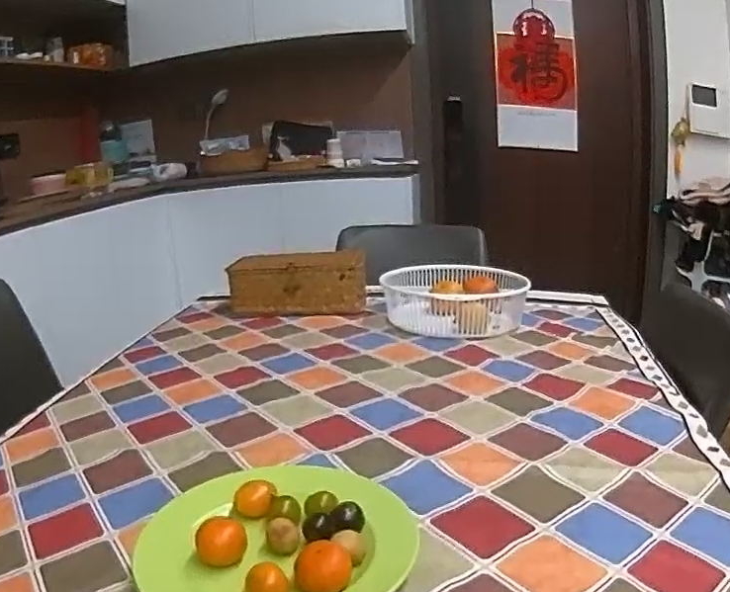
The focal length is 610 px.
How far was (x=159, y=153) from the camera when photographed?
96.38 inches

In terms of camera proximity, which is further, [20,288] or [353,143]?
[353,143]

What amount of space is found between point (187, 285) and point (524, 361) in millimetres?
1688

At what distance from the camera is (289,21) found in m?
1.986

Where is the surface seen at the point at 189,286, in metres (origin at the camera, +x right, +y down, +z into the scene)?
(-0.663, -0.056, 2.278)

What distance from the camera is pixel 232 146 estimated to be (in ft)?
7.792

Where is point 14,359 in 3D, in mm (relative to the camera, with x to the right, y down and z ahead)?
(-765, 98, 1182)

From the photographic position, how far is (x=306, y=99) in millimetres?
2331

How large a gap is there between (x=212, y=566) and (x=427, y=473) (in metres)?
0.228

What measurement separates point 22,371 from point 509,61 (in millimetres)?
2114

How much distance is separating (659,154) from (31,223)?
216.5cm

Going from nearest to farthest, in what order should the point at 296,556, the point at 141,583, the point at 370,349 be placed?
the point at 141,583 → the point at 296,556 → the point at 370,349

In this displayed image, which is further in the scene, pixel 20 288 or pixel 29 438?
pixel 20 288

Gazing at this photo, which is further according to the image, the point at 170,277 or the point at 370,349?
the point at 170,277

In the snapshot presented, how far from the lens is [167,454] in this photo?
2.018 ft

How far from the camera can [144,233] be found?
79.44 inches

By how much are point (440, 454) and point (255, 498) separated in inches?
8.15

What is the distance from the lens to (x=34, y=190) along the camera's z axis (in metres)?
1.777

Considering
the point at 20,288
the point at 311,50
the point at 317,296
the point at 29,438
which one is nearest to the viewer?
the point at 29,438

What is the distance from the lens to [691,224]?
1.957 meters

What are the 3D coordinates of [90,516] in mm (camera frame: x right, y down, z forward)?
(-257, 193, 498)

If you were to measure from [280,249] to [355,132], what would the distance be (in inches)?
21.33

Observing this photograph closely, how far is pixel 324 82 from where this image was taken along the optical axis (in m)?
2.312
